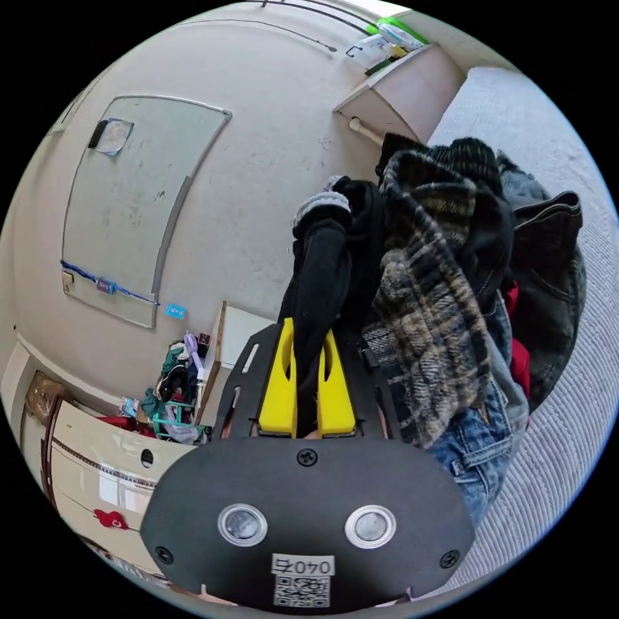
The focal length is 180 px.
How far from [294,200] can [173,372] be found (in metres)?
1.32

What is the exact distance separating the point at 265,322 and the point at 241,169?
1.02m

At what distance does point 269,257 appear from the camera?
1.11 meters

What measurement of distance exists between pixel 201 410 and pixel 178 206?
1.22 m

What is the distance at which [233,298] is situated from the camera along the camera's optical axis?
118.4 cm

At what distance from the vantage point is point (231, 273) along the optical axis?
109.0 cm

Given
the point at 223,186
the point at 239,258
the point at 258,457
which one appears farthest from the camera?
the point at 239,258

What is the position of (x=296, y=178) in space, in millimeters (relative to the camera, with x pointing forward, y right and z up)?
(887, -95, 815)

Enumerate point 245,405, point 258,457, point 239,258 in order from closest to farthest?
point 258,457 → point 245,405 → point 239,258

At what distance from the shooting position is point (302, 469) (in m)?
0.04

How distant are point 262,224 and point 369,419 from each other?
3.767 ft

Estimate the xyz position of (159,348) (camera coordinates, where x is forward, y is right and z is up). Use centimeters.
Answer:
(118.1, -127.7, -26.3)

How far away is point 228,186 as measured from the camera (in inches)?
31.96

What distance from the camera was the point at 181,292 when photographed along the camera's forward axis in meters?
1.04

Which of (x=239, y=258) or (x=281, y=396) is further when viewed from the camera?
(x=239, y=258)

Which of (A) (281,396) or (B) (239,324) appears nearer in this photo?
(A) (281,396)

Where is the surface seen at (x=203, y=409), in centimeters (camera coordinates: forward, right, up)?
(87.2, -64.2, -54.6)

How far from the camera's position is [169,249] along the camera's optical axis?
0.88m

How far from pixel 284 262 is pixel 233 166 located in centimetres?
67.9

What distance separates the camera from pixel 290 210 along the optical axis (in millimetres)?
986

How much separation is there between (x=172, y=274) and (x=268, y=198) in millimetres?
784

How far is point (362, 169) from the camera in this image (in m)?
0.93

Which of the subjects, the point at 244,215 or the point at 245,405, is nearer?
the point at 245,405
